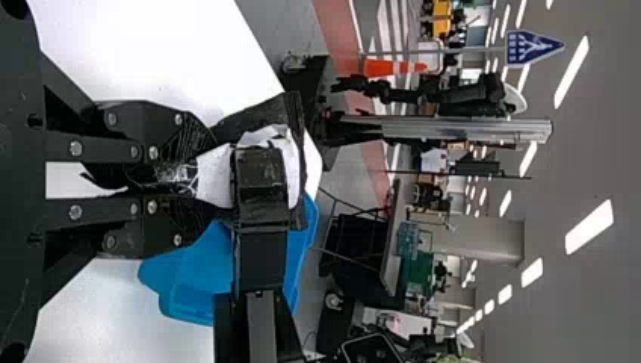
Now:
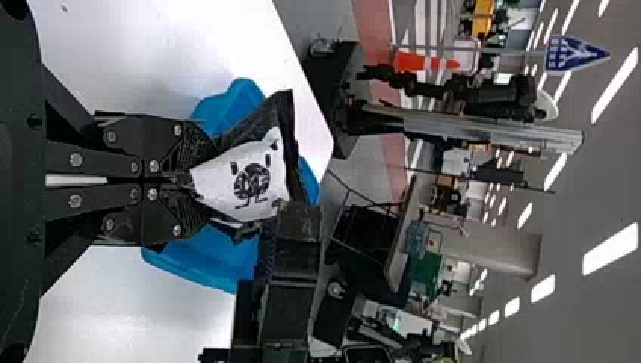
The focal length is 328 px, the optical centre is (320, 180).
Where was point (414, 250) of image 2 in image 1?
[407, 252]
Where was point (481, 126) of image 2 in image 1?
[457, 125]
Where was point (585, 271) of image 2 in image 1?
[569, 251]
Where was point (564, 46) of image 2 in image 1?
[521, 40]
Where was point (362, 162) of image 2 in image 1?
[345, 172]
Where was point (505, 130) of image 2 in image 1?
[480, 127]
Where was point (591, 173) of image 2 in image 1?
[562, 156]
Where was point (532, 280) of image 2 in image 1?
[521, 265]
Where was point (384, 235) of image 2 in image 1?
[376, 240]
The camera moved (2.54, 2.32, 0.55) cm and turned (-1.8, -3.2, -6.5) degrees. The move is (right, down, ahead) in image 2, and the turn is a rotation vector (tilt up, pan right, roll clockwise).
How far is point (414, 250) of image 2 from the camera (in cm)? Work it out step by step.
Match in image 1: (407, 252)
Lens distortion: small
Corrected for the turn = (407, 252) rotated by (1.8, 3.2, 6.5) degrees = (418, 253)
Parallax in x = 418 - 414 = 4 px, too small to triangulate
Depth ≈ 248.6 cm
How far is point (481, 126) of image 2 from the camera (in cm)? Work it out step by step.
Match in image 1: (457, 125)
Lens distortion: small
Corrected for the turn = (457, 125) rotated by (1.8, 3.2, 6.5) degrees = (486, 130)
Parallax in x = 486 - 481 = 5 px, too small to triangulate
Depth ≈ 170.5 cm
